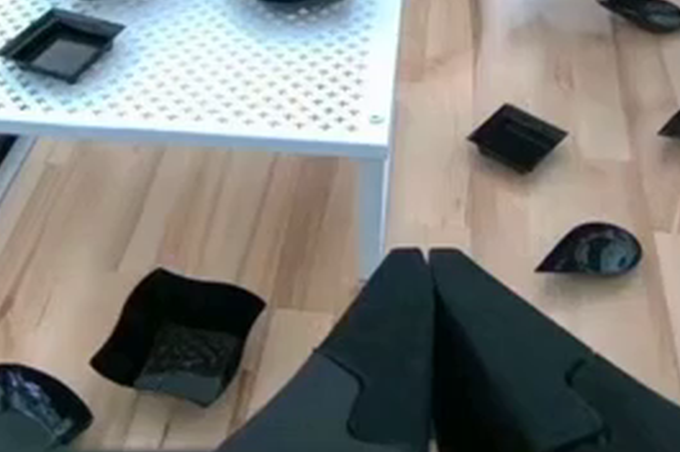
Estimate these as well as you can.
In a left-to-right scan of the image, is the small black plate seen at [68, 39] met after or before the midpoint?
before
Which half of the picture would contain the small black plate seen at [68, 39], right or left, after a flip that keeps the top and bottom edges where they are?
right
